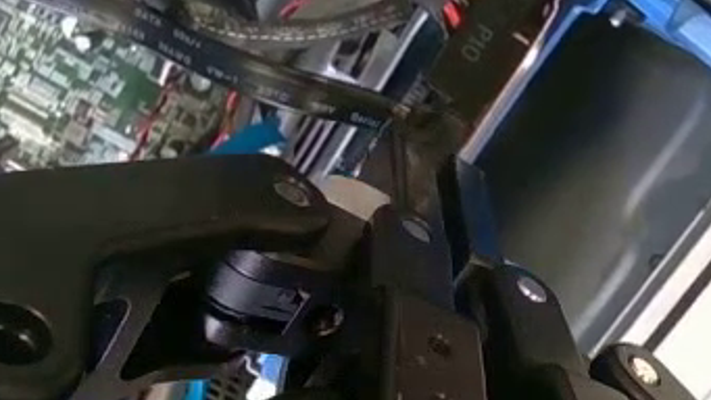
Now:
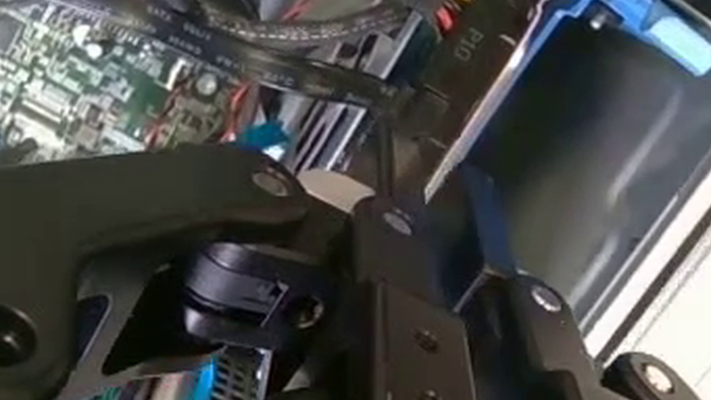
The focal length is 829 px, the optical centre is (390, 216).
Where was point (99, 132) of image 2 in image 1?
[87, 129]
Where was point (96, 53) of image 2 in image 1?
[85, 45]
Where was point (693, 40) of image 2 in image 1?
out of view
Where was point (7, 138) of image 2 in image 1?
out of view
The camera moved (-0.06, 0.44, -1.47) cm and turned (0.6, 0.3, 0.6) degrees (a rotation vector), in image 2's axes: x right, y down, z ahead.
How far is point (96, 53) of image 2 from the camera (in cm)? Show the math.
Same point in image 1: (85, 45)
Lens distortion: small
Without the rotation = (85, 45) rotated by (-0.6, -0.3, -0.6) degrees = (79, 57)
Shift in x = 79 - 96 = -17 px
Pixels from centre = 79 - 390 = -311 px
Depth = (focal length × move right - pixels from centre × move ahead) / shift = (829 × (-0.06) - (-311) × (-1.47)) / (-17) = (-49.74 - 457.17) / (-17) = -506.91 / (-17) = 29.8 cm
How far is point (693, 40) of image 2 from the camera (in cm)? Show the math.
Same point in image 1: out of view, so can't triangulate
Depth by eye ≈ 17.1 cm
